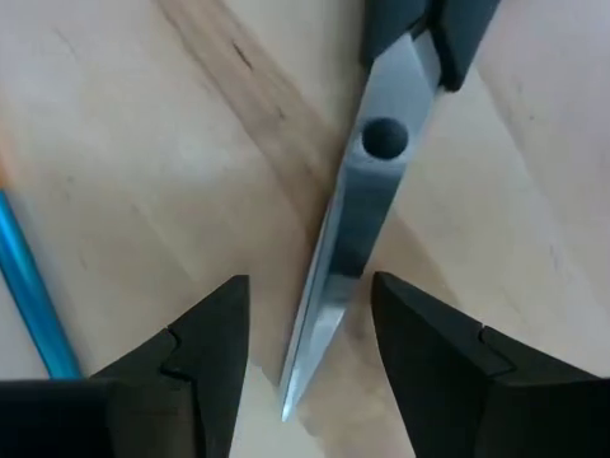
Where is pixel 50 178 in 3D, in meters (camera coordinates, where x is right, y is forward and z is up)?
(-0.065, 0.102, 0.013)

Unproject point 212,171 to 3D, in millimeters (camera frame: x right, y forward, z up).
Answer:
(-23, 103, 15)

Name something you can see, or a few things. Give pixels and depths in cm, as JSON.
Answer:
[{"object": "scissors", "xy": [352, 243], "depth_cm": 10.5}]

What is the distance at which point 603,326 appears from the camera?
0.381 ft

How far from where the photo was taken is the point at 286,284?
11.0cm

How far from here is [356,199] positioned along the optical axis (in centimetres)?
10.0

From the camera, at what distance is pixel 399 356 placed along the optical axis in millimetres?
89

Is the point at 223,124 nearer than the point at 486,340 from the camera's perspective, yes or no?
No

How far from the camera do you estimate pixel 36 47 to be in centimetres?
9.4

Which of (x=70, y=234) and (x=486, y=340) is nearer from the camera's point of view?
(x=486, y=340)

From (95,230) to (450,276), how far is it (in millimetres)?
94

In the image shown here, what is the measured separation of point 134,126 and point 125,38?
20 millimetres

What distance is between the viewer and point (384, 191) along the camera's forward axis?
0.326ft

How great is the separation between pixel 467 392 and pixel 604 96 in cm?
8.2

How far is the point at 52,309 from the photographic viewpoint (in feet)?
0.356

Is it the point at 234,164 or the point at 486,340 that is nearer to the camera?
the point at 486,340

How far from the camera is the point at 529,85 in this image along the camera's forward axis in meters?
0.101

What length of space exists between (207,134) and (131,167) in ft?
0.070
